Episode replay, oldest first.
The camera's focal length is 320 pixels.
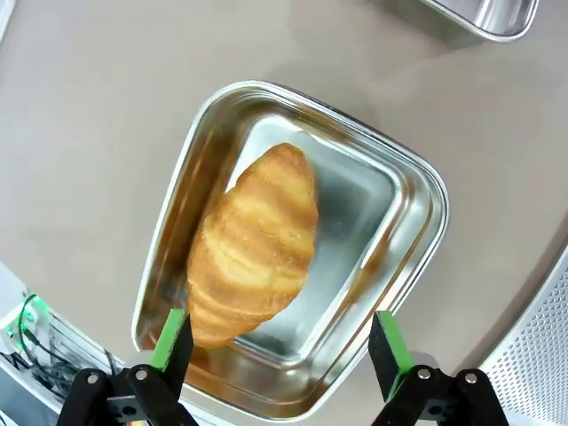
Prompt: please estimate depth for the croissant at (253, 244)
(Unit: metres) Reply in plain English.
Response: Estimated at 0.164 metres.

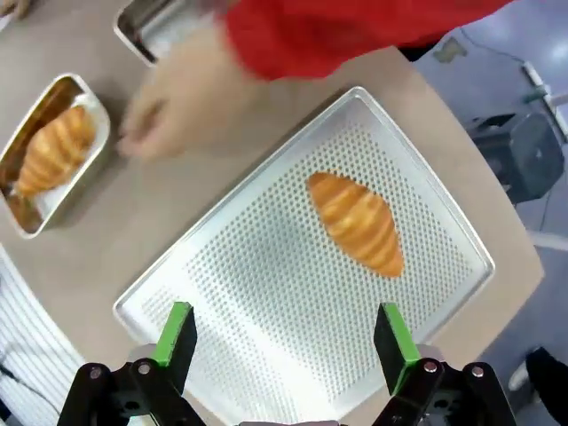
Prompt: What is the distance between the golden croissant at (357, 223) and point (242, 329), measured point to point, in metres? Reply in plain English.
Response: I'd say 0.184 metres.

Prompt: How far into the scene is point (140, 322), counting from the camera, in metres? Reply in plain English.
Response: I'd estimate 0.364 metres.

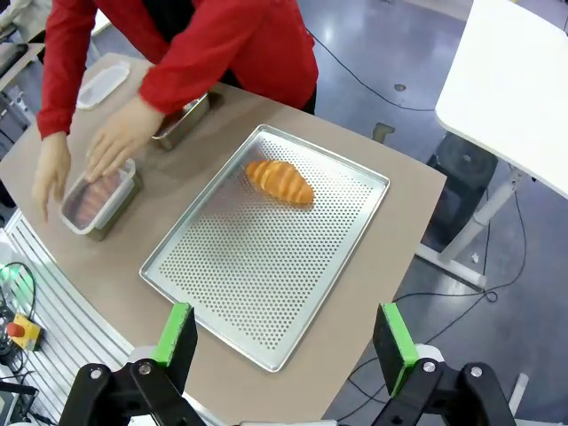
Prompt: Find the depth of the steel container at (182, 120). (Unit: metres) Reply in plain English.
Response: The camera is 0.655 metres from the steel container at (182, 120).

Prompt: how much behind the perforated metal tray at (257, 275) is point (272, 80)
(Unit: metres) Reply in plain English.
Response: It's 0.212 metres deeper.

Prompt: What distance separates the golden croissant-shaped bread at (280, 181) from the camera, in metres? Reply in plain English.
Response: 0.574 metres, roughly.

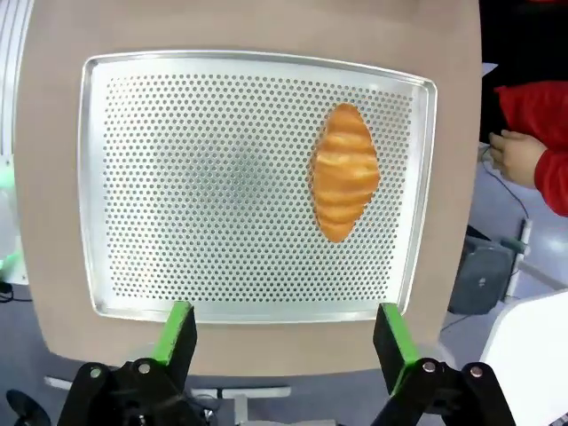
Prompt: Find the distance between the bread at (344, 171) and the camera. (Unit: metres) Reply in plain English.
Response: It's 0.307 metres away.

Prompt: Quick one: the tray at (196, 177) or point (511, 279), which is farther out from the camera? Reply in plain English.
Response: That's point (511, 279).

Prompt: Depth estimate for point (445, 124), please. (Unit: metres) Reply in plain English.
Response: 0.356 metres, roughly.

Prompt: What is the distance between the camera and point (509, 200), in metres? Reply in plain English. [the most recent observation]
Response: Somewhere near 1.430 metres.

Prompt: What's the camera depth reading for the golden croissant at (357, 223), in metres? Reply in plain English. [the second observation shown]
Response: Approximately 0.321 metres.

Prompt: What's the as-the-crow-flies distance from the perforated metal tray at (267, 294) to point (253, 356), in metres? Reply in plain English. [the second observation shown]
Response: It's about 0.083 metres.

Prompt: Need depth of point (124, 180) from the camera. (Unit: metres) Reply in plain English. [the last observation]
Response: It's 0.324 metres away.

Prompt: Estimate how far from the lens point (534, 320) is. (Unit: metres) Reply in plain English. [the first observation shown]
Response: Around 0.201 metres.

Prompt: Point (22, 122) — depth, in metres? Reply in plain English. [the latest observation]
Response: 0.287 metres from the camera.

